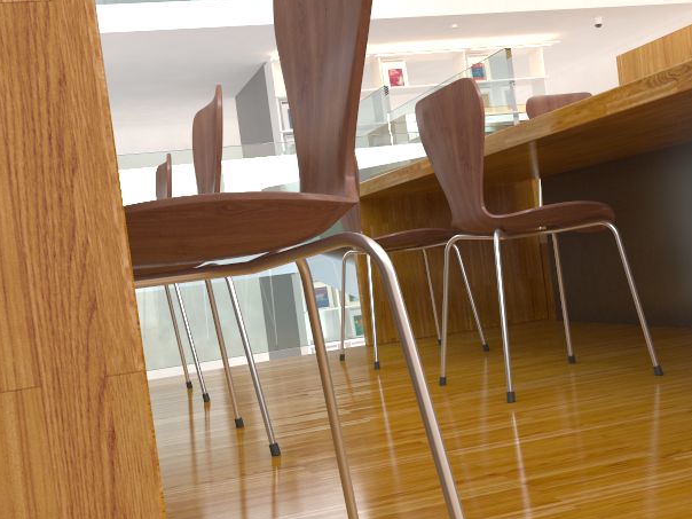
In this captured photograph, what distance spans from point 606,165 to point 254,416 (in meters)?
1.64

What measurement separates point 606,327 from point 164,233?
2.84m

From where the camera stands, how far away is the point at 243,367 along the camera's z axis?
3.66 m

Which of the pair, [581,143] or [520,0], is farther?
[520,0]

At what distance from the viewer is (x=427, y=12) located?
8.90 m

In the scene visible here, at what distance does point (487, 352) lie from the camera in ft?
10.2

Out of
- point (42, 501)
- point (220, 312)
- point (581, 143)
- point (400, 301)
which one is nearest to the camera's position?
point (42, 501)

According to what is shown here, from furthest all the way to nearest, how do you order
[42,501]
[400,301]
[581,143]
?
[581,143], [400,301], [42,501]

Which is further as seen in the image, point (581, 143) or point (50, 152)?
point (581, 143)

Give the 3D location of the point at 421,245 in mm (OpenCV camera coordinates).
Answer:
(243, -44, 3282)

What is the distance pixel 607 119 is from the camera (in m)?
2.06

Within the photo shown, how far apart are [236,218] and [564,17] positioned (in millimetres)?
9381

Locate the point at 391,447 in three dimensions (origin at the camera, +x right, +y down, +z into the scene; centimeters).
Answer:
(8, 33, 179)

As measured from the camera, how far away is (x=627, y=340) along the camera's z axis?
9.63ft

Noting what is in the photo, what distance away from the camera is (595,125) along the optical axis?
2.15 m

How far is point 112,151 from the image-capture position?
15.6 inches

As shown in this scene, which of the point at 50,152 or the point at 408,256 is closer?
the point at 50,152

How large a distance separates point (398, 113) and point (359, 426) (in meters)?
3.66

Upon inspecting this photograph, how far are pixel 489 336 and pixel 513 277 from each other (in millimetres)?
461

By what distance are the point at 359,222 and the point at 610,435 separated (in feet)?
5.32

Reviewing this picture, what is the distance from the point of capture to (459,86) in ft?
7.15

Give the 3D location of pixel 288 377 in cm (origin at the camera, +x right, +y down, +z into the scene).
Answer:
(-18, 36, 314)

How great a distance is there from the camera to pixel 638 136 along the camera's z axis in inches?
101
